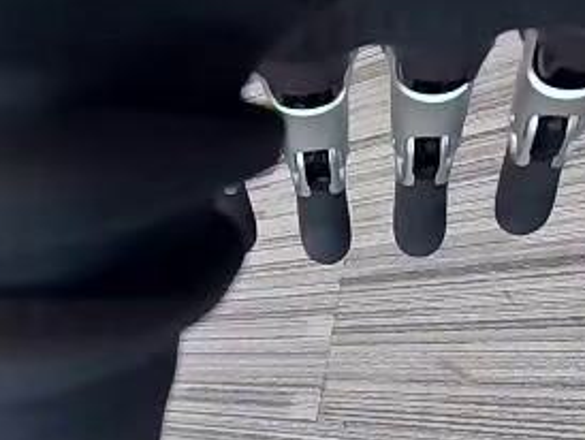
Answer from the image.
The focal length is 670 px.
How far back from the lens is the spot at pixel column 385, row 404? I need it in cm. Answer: approx. 72.1 cm
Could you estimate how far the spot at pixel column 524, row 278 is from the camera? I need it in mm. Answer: approx. 673 mm
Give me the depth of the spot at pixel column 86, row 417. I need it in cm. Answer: approx. 6.5 cm
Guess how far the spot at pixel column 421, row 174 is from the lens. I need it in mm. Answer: approx. 175 mm
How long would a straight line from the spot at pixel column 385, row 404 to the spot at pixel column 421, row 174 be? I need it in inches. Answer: approx. 23.3 in
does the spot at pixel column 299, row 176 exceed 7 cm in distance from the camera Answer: yes
